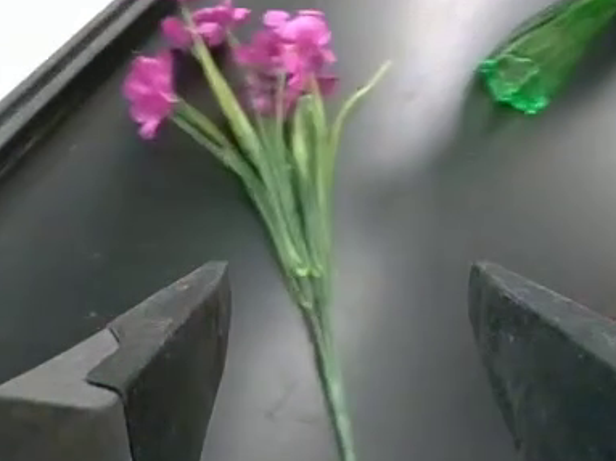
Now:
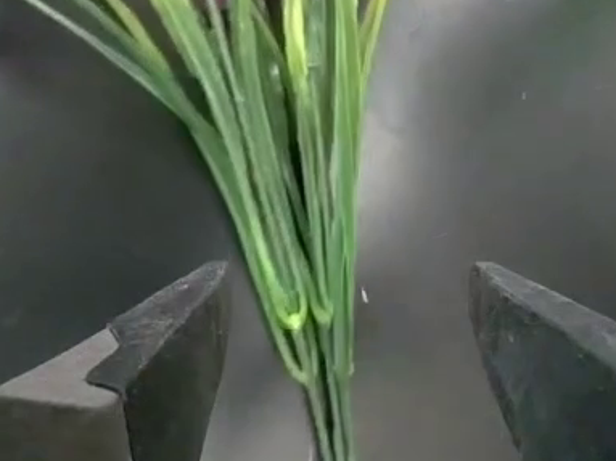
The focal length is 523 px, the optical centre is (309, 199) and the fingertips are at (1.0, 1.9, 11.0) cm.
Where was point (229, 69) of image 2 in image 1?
[270, 161]
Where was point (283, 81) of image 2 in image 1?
[293, 170]
